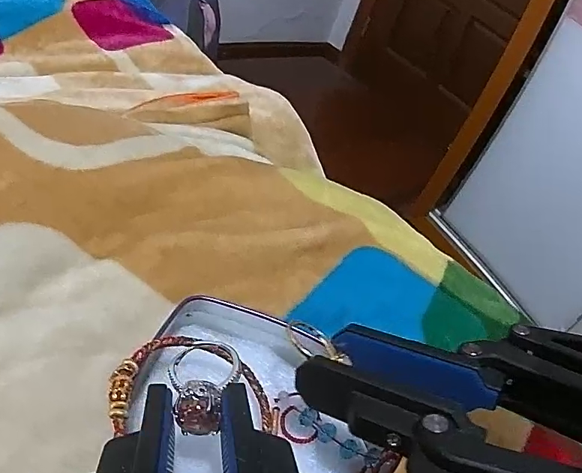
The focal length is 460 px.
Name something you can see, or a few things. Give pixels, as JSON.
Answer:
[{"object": "red braided bracelet", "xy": [158, 344]}, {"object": "red stone", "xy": [199, 393]}]

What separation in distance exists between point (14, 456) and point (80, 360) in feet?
0.16

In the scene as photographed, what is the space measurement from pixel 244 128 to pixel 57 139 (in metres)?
0.23

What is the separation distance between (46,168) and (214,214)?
0.314ft

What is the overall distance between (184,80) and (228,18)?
1.33 metres

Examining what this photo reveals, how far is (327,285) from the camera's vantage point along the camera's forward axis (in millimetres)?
242

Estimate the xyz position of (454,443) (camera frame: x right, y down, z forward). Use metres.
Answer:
(0.041, 0.048, 0.099)

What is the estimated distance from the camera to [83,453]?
5.57 inches

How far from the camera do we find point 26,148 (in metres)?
0.22

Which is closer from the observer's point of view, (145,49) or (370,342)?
(370,342)

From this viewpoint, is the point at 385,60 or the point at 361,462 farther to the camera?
the point at 385,60

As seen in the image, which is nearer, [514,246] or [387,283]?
[387,283]

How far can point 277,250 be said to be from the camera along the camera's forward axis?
0.24 meters

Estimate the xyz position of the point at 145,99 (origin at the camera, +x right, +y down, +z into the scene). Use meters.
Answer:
(-0.139, -0.139, 0.429)

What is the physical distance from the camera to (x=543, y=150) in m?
1.00

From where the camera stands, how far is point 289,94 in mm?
1746

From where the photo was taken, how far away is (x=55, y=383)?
0.513 feet

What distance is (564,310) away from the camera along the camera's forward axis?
104.9 centimetres
